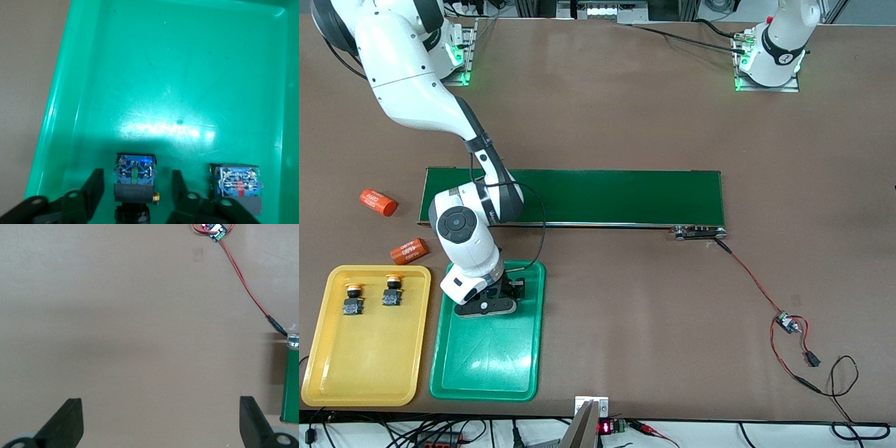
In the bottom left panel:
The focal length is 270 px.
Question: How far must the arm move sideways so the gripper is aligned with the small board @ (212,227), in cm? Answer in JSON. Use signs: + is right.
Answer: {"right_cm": 7.7}

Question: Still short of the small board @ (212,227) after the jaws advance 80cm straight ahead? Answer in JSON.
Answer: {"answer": false}

